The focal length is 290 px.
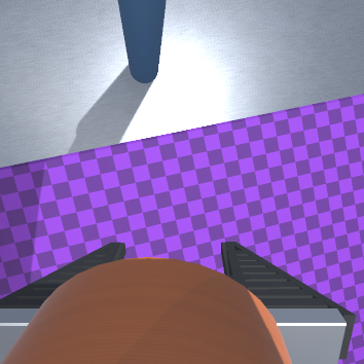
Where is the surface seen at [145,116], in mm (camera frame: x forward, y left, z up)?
(928, 115, 205)

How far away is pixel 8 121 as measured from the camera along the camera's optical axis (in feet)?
2.889

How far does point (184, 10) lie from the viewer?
0.931 metres

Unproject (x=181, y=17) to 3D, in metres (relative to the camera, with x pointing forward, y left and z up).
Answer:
(0.931, 0.000, 0.519)

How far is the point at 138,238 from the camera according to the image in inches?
8.04

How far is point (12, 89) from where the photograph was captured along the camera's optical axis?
87.9cm

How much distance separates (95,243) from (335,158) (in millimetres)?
192

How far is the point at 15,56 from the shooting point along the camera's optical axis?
87.7 cm

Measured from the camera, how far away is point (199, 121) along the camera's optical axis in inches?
37.37

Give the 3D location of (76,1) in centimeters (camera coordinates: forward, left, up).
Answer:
(89.2, 31.4, 53.8)

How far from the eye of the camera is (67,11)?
890 millimetres

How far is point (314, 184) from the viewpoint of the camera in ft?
0.718

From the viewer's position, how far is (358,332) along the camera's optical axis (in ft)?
0.750
